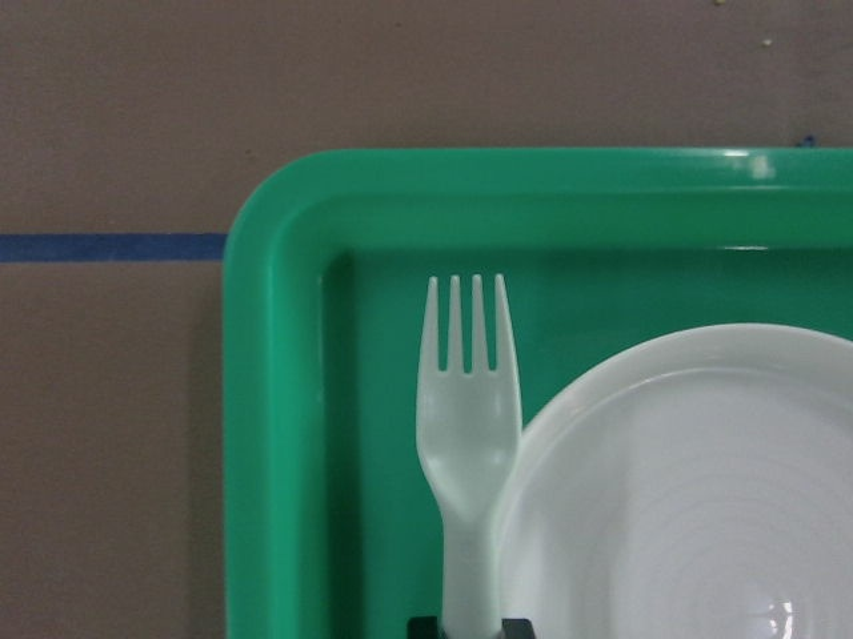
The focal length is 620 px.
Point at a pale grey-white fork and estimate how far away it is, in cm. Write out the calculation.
Pixel: (467, 438)
Opposite edges: (419, 456), (516, 456)
Size in pixels = 516 - 419 = 97 px
Actual size ~ 2.5 cm
Depth = focal length * actual size / size in pixels = 620 * 2.5 / 97 = 16.0 cm
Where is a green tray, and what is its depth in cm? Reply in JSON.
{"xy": [279, 401], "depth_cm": 18.1}
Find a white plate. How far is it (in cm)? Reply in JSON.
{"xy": [693, 493], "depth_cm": 20.0}
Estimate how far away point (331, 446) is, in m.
0.20
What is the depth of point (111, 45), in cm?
22.1
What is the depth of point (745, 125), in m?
0.22
